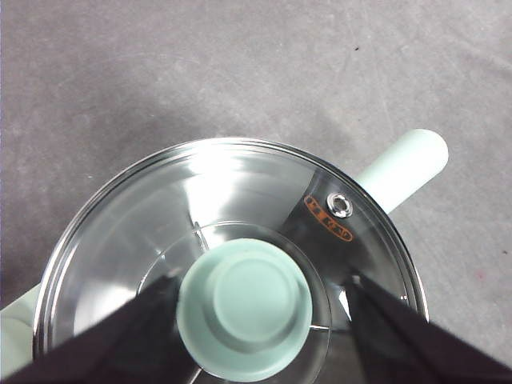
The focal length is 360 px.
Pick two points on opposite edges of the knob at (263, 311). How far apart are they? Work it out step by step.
Real size: about 4.6 cm
Edges: (178, 303), (312, 317)
Size in the image = sqrt((312 - 178)^2 + (317 - 303)^2) = 135 px
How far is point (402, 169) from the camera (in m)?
0.212
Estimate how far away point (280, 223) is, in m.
0.210
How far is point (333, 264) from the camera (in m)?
0.204
